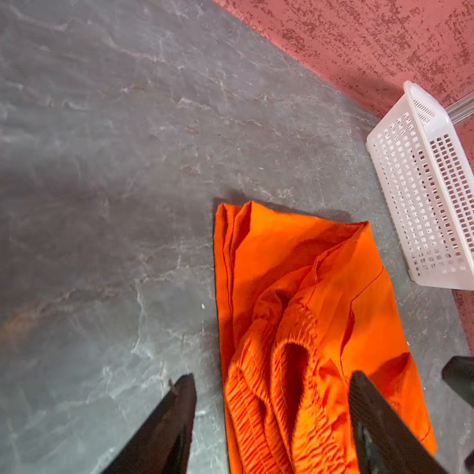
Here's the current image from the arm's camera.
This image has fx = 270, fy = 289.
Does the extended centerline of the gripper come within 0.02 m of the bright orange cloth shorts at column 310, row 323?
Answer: nope
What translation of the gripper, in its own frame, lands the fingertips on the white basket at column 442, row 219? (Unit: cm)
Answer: 26.3 cm right, then 7.4 cm down, then 30.8 cm forward
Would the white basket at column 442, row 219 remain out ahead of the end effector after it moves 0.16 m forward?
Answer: yep
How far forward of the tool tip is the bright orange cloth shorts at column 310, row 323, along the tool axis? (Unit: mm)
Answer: 84 mm
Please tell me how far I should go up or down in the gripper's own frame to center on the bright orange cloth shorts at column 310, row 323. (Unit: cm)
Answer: 5.2 cm down
